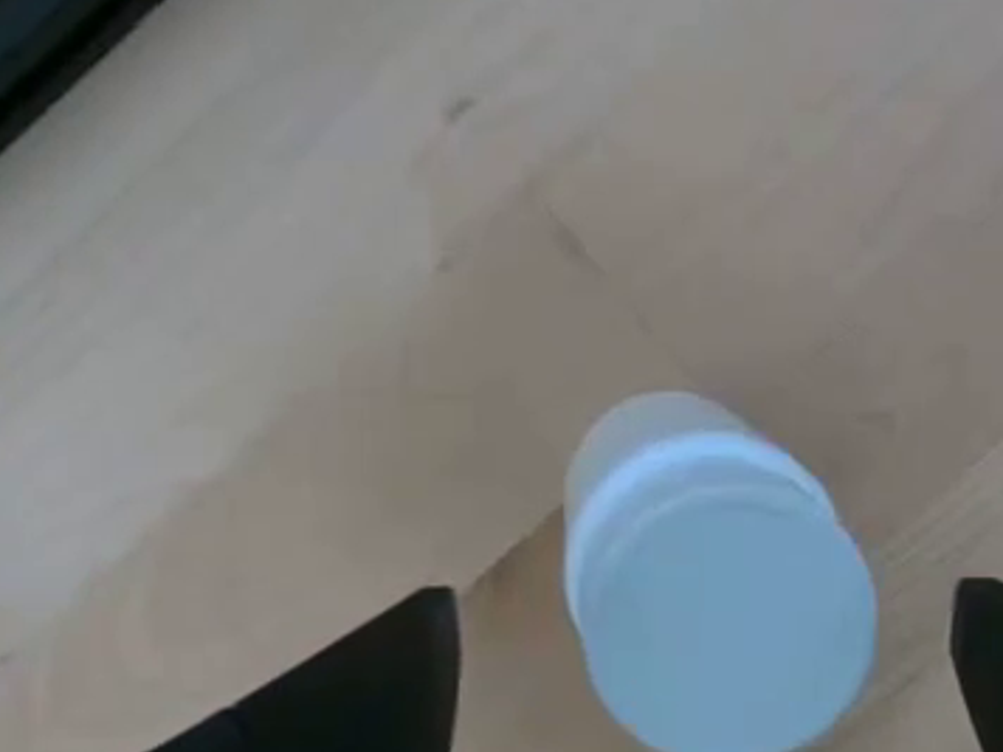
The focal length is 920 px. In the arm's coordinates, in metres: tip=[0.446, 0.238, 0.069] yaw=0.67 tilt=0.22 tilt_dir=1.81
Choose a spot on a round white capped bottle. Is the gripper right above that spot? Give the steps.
Round white capped bottle: pixel (714, 590)
Going straight down, the gripper lands at: (695, 602)
Gap right in the picture: about 0.003 m
Gap up in the picture: about 0.002 m
Picture right, in the arm's axes = (cos(yaw), sin(yaw)) = (cos(0.67), sin(0.67)) = (0.784, 0.621)
Picture up, in the arm's axes = (-sin(yaw), cos(yaw)) = (-0.621, 0.784)
Move = gap right * picture right + gap up * picture up = 0.003 * (0.784, 0.621) + 0.002 * (-0.621, 0.784) = (0.001, 0.003) m
Target = tip + move = (0.446, 0.238) + (0.001, 0.003) = (0.447, 0.241) m
Distance to move = sqrt(0.001^2 + 0.003^2) = 0.003 m
Lined up (within 0.02 m)? 0.003 < 0.02, so yes
